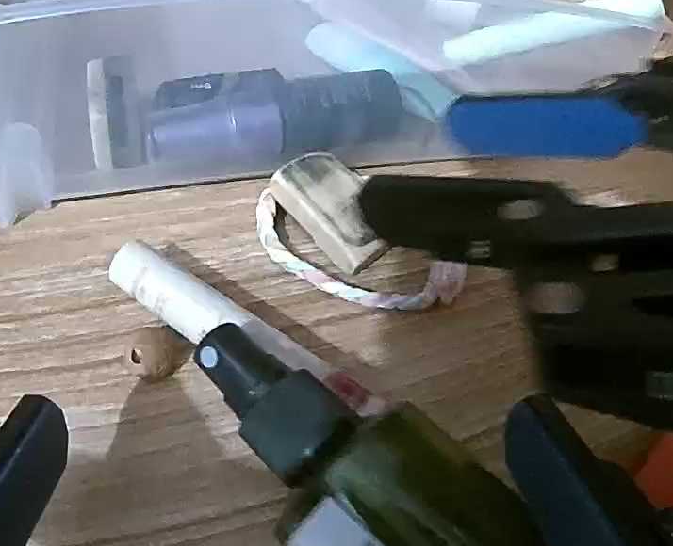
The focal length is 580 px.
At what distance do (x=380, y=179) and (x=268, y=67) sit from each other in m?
0.05

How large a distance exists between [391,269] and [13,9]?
0.442 feet

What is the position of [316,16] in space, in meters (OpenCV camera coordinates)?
(-0.005, -0.071, 0.149)

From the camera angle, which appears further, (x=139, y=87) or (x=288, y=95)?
(x=288, y=95)

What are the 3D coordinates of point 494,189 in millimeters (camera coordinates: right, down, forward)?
(33, -17, 115)

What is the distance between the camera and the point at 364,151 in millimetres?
205

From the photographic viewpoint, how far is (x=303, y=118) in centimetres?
18.2

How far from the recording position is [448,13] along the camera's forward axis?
0.16 metres

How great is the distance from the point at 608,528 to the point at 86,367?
130 mm

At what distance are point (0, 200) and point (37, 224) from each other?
1.6 centimetres

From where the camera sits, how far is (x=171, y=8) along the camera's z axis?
0.13 m

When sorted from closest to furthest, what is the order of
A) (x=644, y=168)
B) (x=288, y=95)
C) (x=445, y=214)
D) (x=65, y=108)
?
(x=445, y=214) < (x=65, y=108) < (x=288, y=95) < (x=644, y=168)

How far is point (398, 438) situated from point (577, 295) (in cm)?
4.6

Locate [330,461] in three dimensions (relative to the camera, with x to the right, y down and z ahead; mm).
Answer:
(-1, 37, 108)

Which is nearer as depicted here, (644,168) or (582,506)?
(582,506)

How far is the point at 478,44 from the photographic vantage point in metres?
0.18

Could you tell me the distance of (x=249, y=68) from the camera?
158 mm

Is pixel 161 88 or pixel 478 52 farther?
pixel 478 52

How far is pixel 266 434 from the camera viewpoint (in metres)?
0.12

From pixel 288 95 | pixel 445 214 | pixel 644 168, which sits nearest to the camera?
pixel 445 214

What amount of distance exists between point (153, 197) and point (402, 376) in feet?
0.33

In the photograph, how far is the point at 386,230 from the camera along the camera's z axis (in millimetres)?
136

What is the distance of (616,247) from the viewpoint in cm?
8.8
